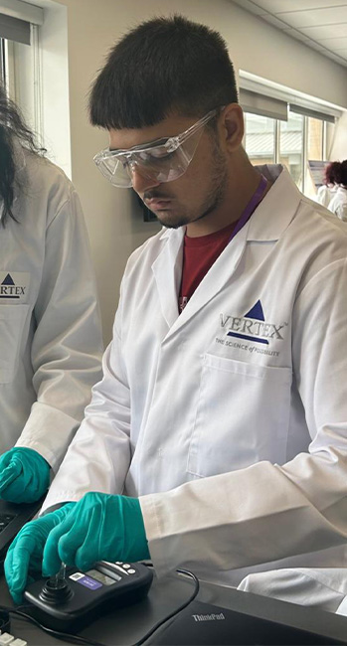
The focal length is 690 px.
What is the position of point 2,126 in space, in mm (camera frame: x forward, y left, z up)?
(1607, 397, 456)

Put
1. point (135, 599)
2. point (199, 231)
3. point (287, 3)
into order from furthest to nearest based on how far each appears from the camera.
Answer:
point (287, 3), point (199, 231), point (135, 599)

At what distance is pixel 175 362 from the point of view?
1262mm

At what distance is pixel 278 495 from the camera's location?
0.99m

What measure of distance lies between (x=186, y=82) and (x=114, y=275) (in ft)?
9.06

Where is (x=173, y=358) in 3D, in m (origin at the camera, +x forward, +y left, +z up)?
(1.27, 0.00, -0.06)

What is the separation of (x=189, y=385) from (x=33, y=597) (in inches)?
18.4

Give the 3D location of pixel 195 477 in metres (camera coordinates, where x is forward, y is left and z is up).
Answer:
(1.22, -0.04, -0.27)

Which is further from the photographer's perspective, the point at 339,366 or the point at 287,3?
the point at 287,3

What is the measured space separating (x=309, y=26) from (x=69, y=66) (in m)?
3.06

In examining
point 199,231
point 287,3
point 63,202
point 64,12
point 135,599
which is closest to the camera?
point 135,599

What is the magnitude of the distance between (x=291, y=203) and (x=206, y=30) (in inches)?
13.1

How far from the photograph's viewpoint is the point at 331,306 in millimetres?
1060

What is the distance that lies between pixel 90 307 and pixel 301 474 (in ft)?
2.69

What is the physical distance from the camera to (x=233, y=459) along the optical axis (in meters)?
1.17

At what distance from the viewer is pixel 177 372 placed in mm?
1251

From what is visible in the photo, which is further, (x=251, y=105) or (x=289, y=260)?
(x=251, y=105)

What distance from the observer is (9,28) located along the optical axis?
315 cm

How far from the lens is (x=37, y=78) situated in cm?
342

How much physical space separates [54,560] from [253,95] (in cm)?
540

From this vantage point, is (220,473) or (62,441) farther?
(62,441)

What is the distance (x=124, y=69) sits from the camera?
3.68ft

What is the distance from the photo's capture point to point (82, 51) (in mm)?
3434
